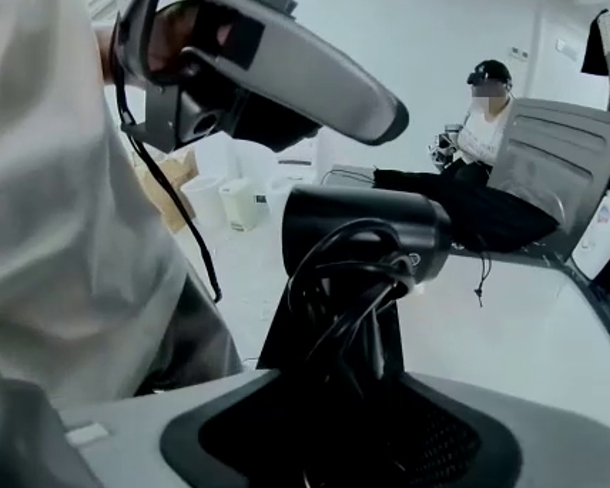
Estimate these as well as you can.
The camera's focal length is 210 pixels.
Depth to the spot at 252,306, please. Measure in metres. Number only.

1.30

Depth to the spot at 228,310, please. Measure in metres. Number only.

1.30

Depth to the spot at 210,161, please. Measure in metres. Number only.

2.07

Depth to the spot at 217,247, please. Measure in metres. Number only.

1.83

